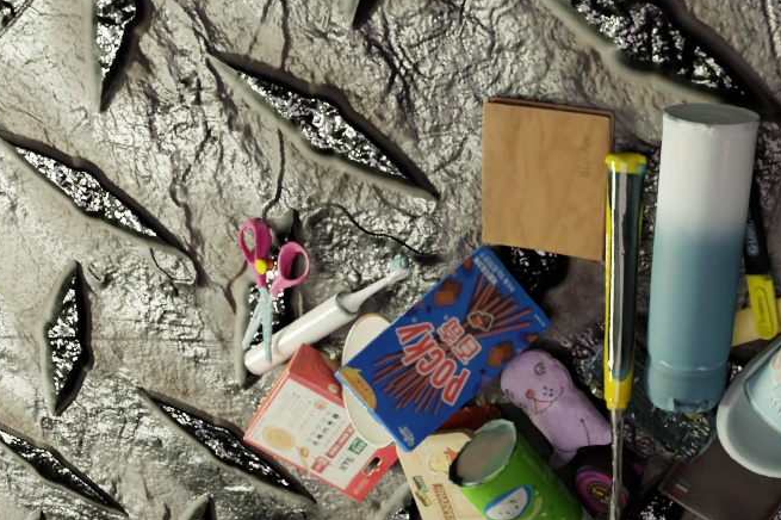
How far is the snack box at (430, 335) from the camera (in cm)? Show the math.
Endpoints: (370, 412), (520, 283)
True size ≈ 15.6 cm
Size in pixels = √((520 - 370)² + (412 - 283)²) = 198 px
Focal length ≈ 1090 px
Depth = focal length · true size / size in pixels = 1090 · 15.6 / 198 = 85.9 cm
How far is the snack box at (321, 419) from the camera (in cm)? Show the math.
Endpoints: (273, 384), (395, 463)
True size ≈ 13.5 cm
Size in pixels = √((395 - 273)² + (463 - 384)²) = 145 px
Depth = focal length · true size / size in pixels = 1090 · 13.5 / 145 = 101.5 cm
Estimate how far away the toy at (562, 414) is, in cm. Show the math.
Endpoints: (524, 351), (590, 446)
True size ≈ 9.7 cm
Size in pixels = √((590 - 524)² + (446 - 351)²) = 116 px
Depth = focal length · true size / size in pixels = 1090 · 9.7 / 116 = 91.1 cm
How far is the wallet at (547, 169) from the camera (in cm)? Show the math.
Endpoints: (547, 103), (547, 252)
True size ≈ 11.2 cm
Size in pixels = 252 - 103 = 149 px
Depth = focal length · true size / size in pixels = 1090 · 11.2 / 149 = 81.9 cm
